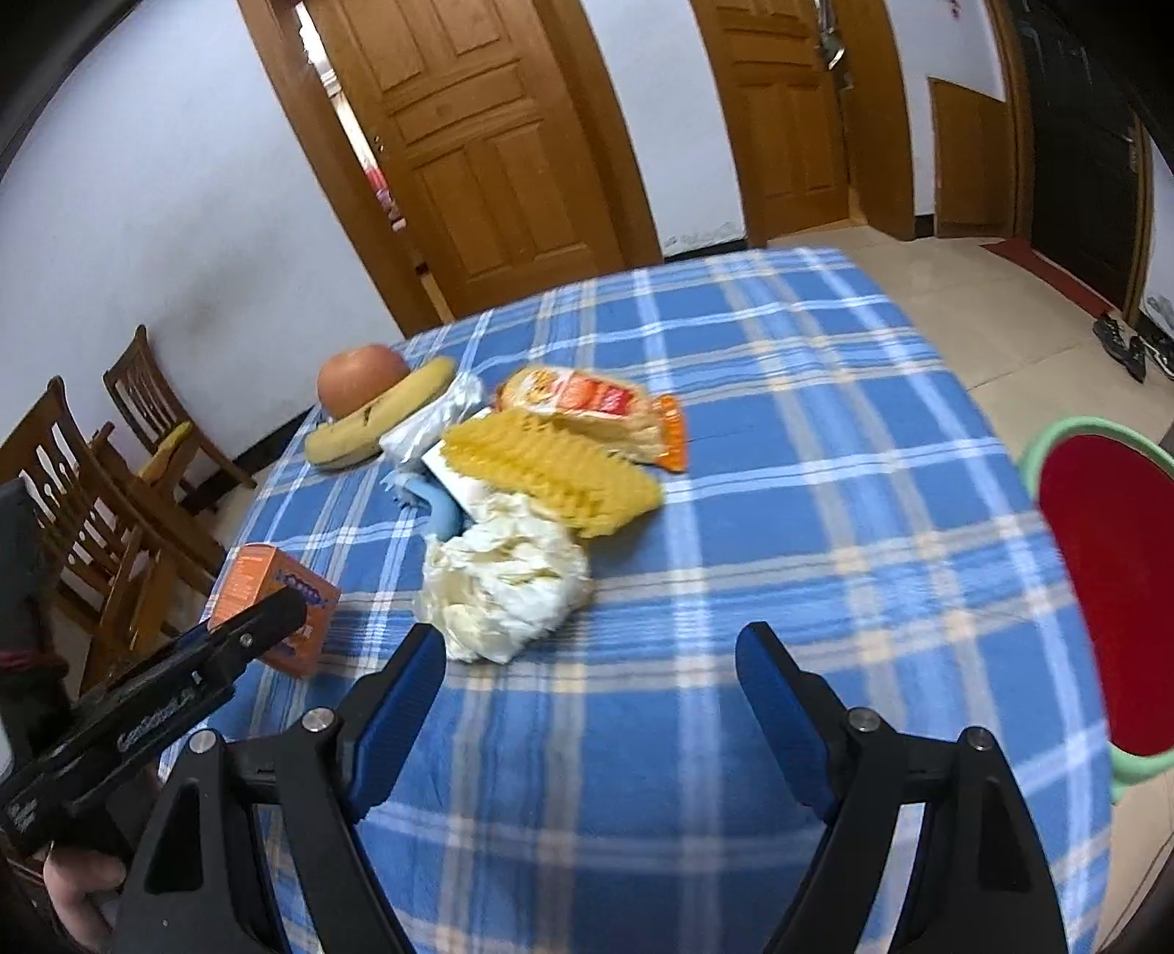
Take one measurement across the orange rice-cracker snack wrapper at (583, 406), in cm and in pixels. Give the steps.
Real size ≈ 9.9 cm
Endpoints: (502, 382), (686, 438)
Apparent size = √((686 − 502)² + (438 − 382)²) = 192 px
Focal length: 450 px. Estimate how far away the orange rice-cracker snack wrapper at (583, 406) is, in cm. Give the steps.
Depth = focal length × real size / apparent size = 450 × 9.9 / 192 = 23.2 cm
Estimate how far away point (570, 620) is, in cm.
17.8
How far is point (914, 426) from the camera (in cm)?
18.2
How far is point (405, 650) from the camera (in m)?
0.097
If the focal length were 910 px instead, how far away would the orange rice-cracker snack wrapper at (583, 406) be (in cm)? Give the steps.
Depth = focal length × real size / apparent size = 910 × 9.9 / 192 = 46.9 cm
